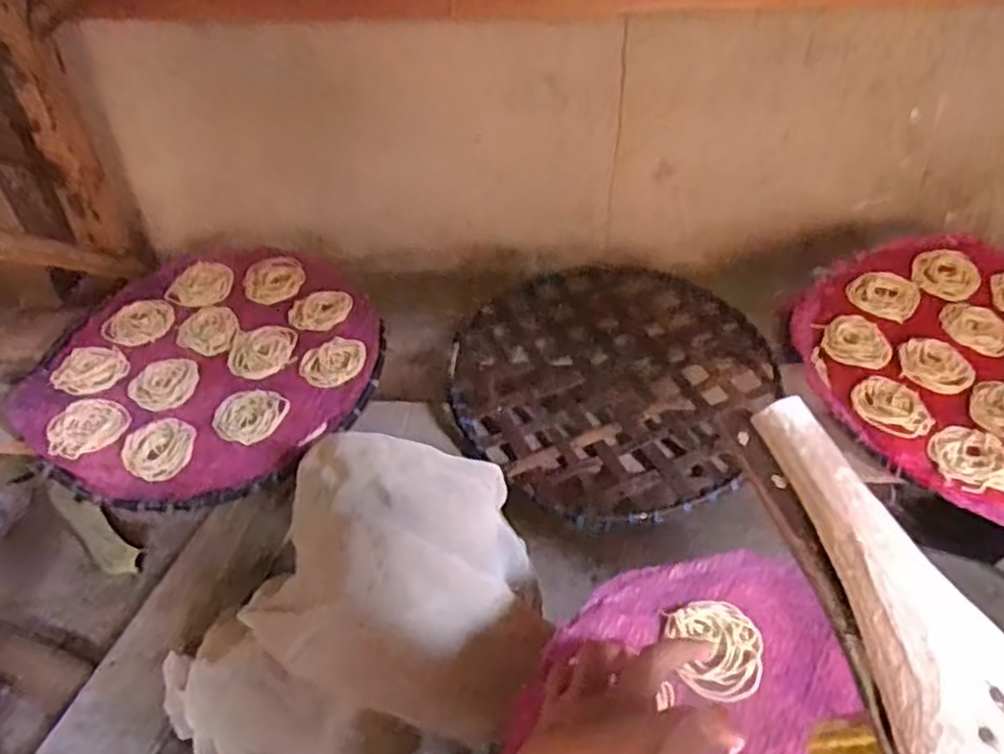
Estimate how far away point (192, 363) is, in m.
0.801
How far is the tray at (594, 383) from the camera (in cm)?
80.0
